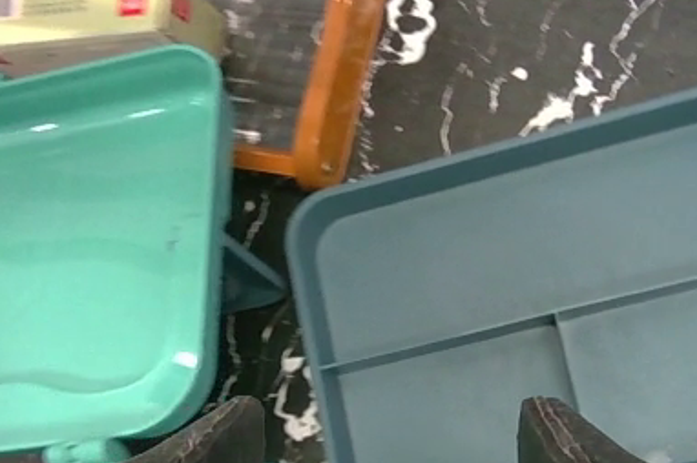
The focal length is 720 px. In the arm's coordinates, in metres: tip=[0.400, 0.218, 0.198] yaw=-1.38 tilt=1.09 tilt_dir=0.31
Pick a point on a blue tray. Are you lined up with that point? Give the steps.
Blue tray: at (619, 263)
Where the gripper would land if lowered vertically: (484, 442)
Error right in the image ≈ 0.062 m
Error up in the image ≈ 0.079 m
Image right, in the arm's axes = (cos(yaw), sin(yaw)) = (cos(-1.38), sin(-1.38)) = (0.190, -0.982)
Image up, in the arm's axes = (-sin(yaw), cos(yaw)) = (0.982, 0.190)
Move = error right × image right + error up × image up = 0.062 × (0.190, -0.982) + 0.079 × (0.982, 0.190) = (0.089, -0.046) m
New position = tip + move = (0.400, 0.218) + (0.089, -0.046) = (0.489, 0.172) m
Distance to move = √(0.089² + (-0.046)²) = 0.100 m
Lined up (within 0.02 m)? 0.100 ≥ 0.02, so no
